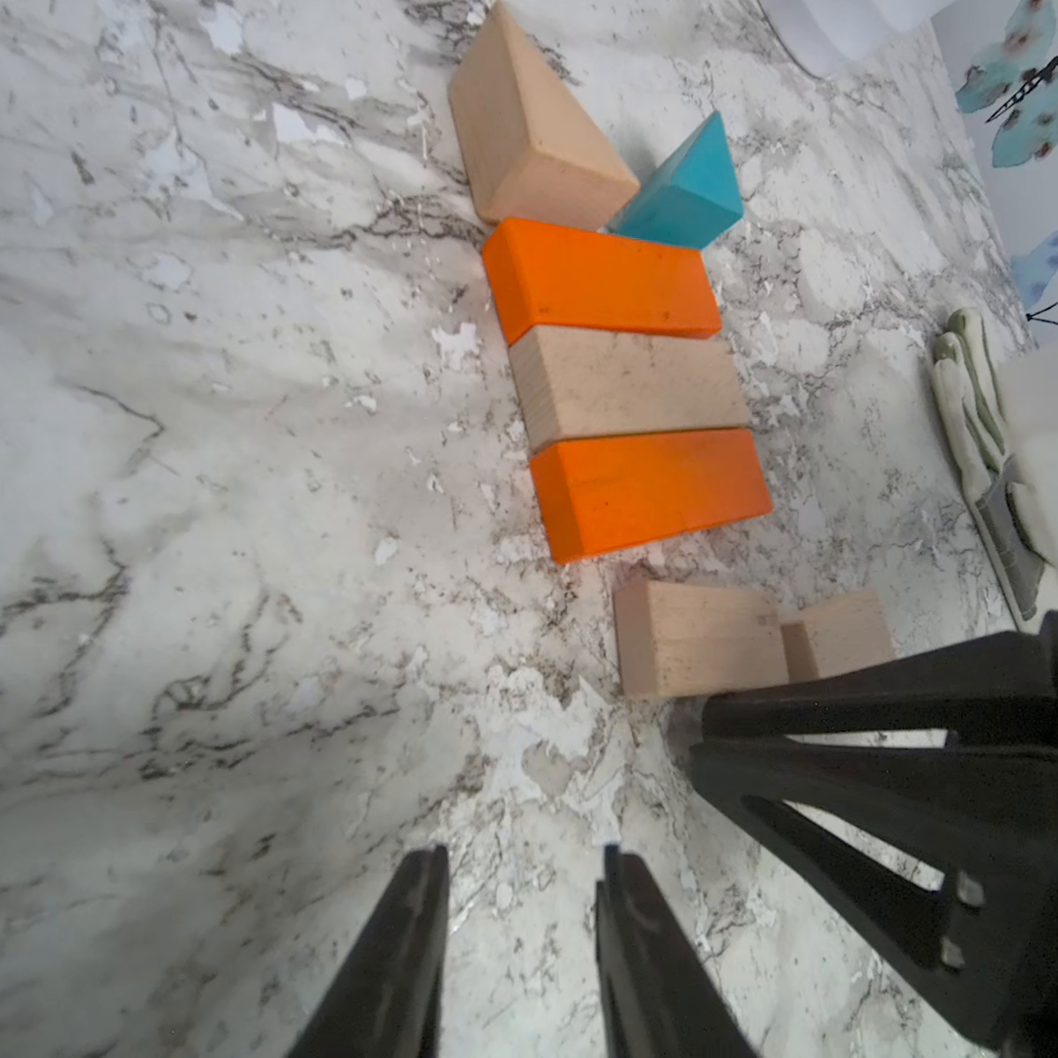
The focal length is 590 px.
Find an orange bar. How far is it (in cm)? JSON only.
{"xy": [570, 277], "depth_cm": 16.8}
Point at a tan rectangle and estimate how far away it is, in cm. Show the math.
Pixel: (599, 383)
Edge pixels: (622, 333), (635, 433)
Size in pixels = √((635 − 622)² + (433 − 333)²) = 101 px
True size ≈ 2.9 cm
Distance = focal length × true size ÷ size in pixels = 590 × 2.9 ÷ 101 = 16.9 cm
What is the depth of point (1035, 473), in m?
0.088
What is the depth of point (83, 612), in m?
0.100
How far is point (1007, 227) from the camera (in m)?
0.599
